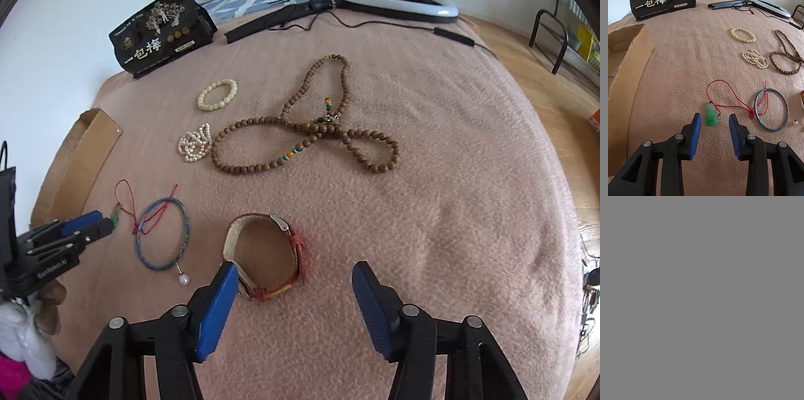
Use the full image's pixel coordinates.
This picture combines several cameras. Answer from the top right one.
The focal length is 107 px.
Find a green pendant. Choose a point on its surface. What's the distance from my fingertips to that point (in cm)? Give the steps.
Where the fingertips would meet: pixel (714, 117), depth ≈ 13.1 cm
Green pendant: pixel (711, 115), depth ≈ 13.6 cm
Ahead = object depth − fingertip depth = 13.6 − 13.1 = 0.5 cm
Right of the fingertips ≈ -0.3 cm
Down from the fingertips ≈ -0.1 cm
Total distance = √(ahead² + right² + down²) = √(0.5² + (-0.3)² + (-0.1)²) = 0.6 cm
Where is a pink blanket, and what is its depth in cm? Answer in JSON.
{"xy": [687, 63], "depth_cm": 17.7}
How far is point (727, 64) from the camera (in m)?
0.180
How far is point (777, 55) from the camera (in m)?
0.205
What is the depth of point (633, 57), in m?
0.123
